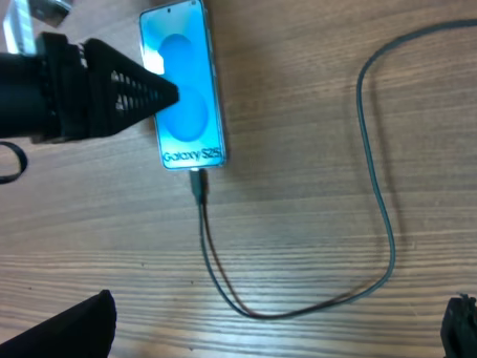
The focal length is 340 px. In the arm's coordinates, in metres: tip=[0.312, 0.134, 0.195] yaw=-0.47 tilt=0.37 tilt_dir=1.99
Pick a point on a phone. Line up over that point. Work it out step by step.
Phone: at (176, 48)
Spot straight below the gripper: (351, 183)
Error right in the image ≈ -0.159 m
Error up in the image ≈ 0.114 m
Image right, in the arm's axes = (cos(yaw), sin(yaw)) = (cos(-0.47), sin(-0.47)) = (0.892, -0.453)
Image up, in the arm's axes = (-sin(yaw), cos(yaw)) = (0.453, 0.892)
Move = error right * image right + error up * image up = -0.159 * (0.892, -0.453) + 0.114 * (0.453, 0.892) = (-0.090, 0.174) m
New position = tip + move = (0.312, 0.134) + (-0.090, 0.174) = (0.222, 0.308) m
Length of the move = sqrt((-0.090)^2 + 0.174^2) = 0.196 m
Lined up to begin with (within 0.02 m)? 0.196 >= 0.02, so no
